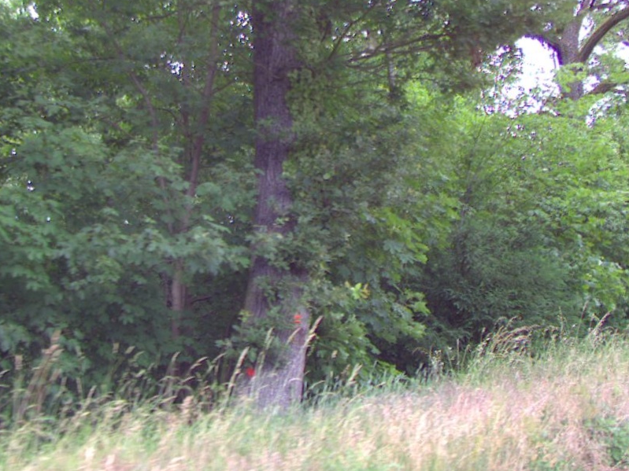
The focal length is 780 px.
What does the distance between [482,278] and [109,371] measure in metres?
6.43

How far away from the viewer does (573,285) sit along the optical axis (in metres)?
14.7

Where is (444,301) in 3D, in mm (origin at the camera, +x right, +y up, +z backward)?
(2402, -1242, -15879)

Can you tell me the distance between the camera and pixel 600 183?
54.3 feet

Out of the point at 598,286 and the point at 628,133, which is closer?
the point at 598,286

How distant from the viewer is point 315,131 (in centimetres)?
901

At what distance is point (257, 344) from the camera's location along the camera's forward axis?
29.3 ft

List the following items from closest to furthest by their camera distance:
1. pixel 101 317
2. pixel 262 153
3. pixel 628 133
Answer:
pixel 101 317 → pixel 262 153 → pixel 628 133

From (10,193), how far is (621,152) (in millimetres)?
13344

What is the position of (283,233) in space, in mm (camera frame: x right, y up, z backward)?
(-365, 11, -8789)

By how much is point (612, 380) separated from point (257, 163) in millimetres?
4242

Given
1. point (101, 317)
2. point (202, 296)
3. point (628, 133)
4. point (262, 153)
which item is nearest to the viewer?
point (101, 317)

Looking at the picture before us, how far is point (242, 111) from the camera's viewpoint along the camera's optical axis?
10829 millimetres

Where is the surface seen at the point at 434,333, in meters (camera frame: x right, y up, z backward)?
(1.72, -1.43, -12.28)

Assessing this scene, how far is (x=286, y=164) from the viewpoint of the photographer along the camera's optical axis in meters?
9.12

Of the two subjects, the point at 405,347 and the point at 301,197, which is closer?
the point at 301,197

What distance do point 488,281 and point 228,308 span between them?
468 cm

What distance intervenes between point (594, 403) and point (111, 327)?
501 cm

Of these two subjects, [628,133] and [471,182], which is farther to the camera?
[628,133]

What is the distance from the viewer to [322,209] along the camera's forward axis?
9137 mm

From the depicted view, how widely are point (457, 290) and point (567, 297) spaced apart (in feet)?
6.27

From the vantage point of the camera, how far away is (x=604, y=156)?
1713 centimetres

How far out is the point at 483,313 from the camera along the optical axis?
12808 mm
